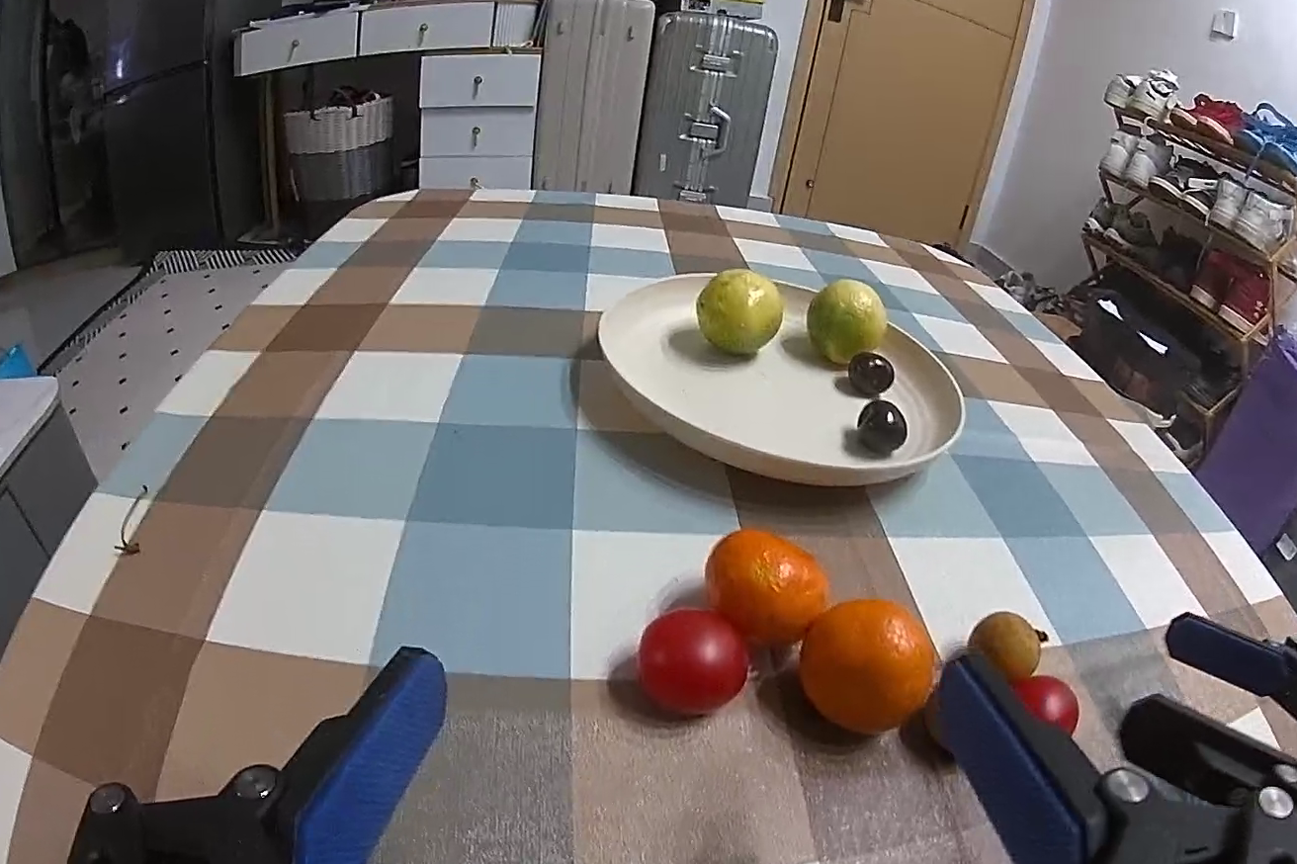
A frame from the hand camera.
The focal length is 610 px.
I'm wondering whether the red tomato at (x=689, y=651) is less wide than 20 millimetres. Yes or no?
Answer: No
Which is closest to the camera between the cream plate and the red tomato at (x=689, y=651)?
Answer: red tomato
The orange at (x=870, y=660) from the red tomato at (x=689, y=651), distance? Measure in mm. Roughly is fine.
Answer: 50
